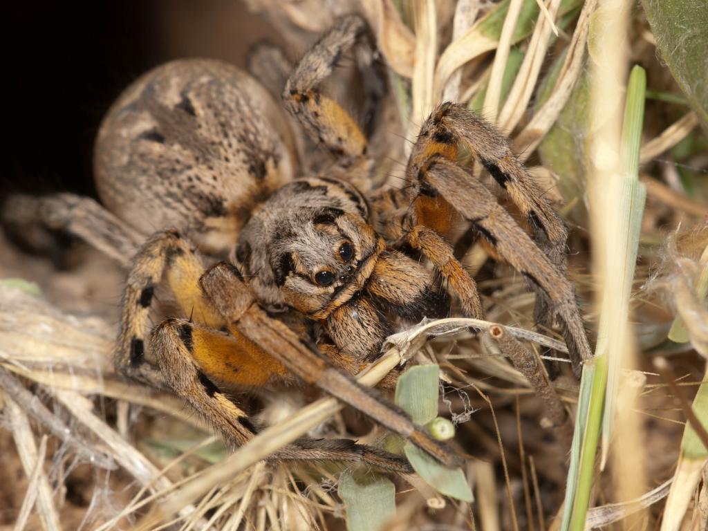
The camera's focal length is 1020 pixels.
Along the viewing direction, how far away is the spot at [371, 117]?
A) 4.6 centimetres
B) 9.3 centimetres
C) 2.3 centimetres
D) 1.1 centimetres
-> B
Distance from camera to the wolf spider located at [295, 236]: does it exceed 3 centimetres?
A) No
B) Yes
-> B
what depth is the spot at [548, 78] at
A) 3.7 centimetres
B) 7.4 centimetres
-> B
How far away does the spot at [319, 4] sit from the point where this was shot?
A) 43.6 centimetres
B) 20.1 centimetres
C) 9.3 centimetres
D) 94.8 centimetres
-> C
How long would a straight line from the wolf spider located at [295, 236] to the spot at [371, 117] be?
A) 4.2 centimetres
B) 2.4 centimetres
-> B
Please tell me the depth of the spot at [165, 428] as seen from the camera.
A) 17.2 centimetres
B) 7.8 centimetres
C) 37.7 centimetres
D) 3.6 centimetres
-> B
